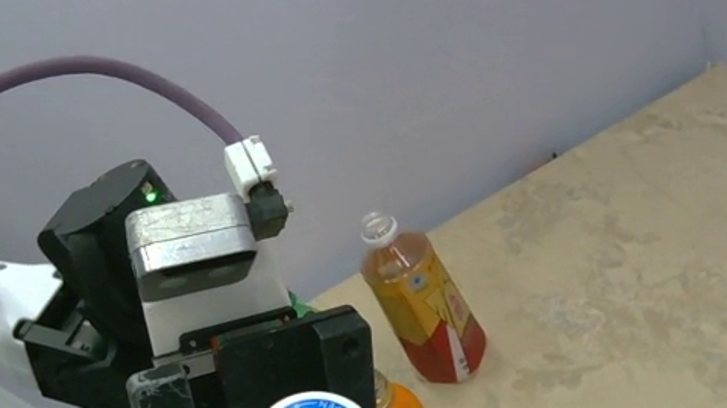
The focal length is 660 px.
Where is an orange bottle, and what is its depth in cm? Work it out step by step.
Pixel: (436, 328)
Opposite edges: (386, 315), (450, 276)
Span in pixels = √((450 − 386)² + (315 − 276)²) = 75 px
True span ≈ 6.4 cm
Depth = focal length × true span ÷ span in pixels = 660 × 6.4 ÷ 75 = 56.3 cm
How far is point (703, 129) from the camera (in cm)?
70.1
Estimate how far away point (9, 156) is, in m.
0.709
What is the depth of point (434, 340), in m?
0.583
